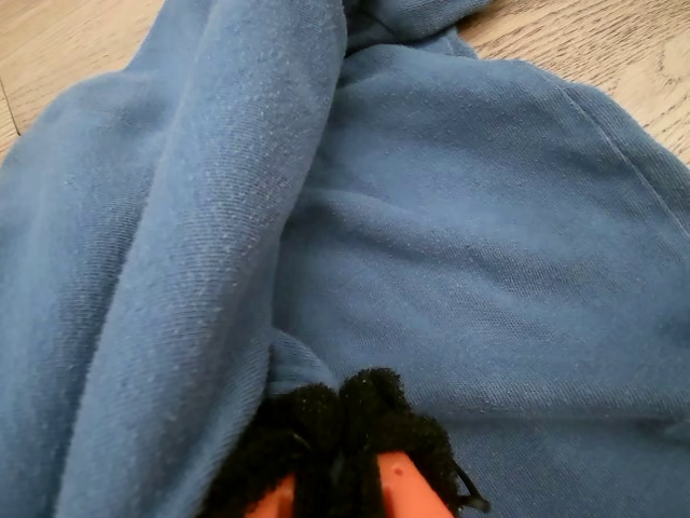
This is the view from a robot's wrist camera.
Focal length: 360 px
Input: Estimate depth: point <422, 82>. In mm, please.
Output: Depth: 126 millimetres.
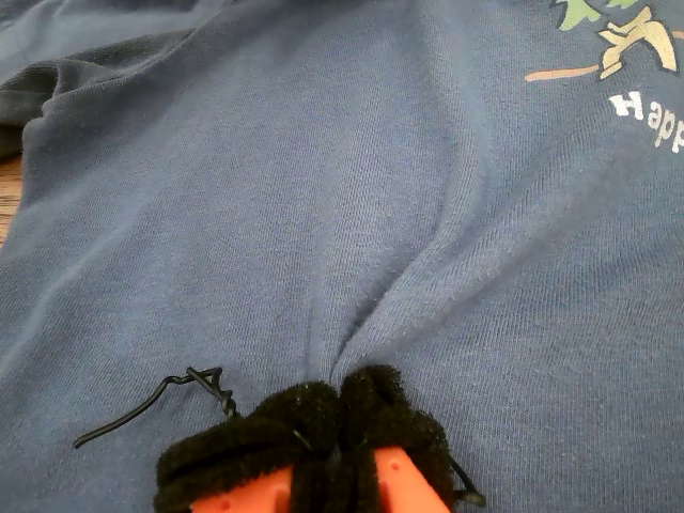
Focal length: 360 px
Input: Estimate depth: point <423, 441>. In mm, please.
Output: Depth: 77 millimetres.
